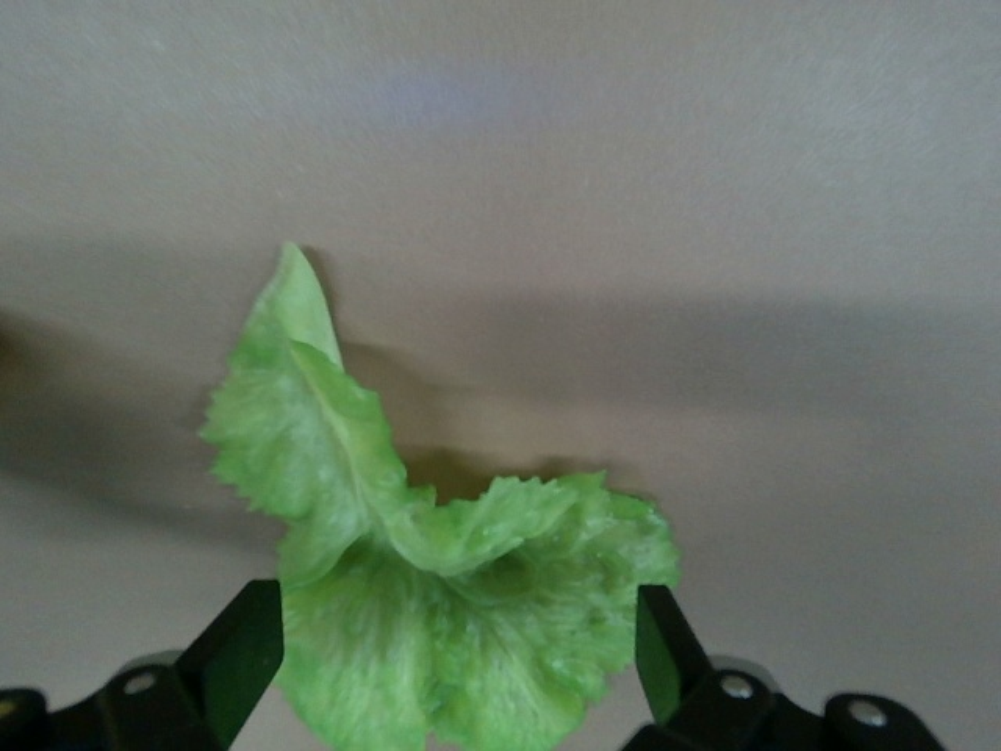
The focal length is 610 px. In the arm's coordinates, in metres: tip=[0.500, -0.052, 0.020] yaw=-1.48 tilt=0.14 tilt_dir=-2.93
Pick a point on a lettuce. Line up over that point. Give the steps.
Lettuce: at (466, 621)
Going straight down, the gripper lands at: (466, 565)
Error right in the image ~ -0.001 m
Error up in the image ~ -0.019 m
Image right, in the arm's axes = (cos(yaw), sin(yaw)) = (cos(-1.48), sin(-1.48)) = (0.091, -0.996)
Image up, in the arm's axes = (-sin(yaw), cos(yaw)) = (0.996, 0.091)
Move = error right * image right + error up * image up = -0.001 * (0.091, -0.996) + (-0.019) * (0.996, 0.091) = (-0.019, -0.001) m
Target = tip + move = (0.500, -0.052) + (-0.019, -0.001) = (0.481, -0.053) m
Distance to move = sqrt((-0.019)**2 + (-0.001)**2) = 0.019 m
Lined up before the move (within 0.02 m)? 0.019 < 0.02, so yes
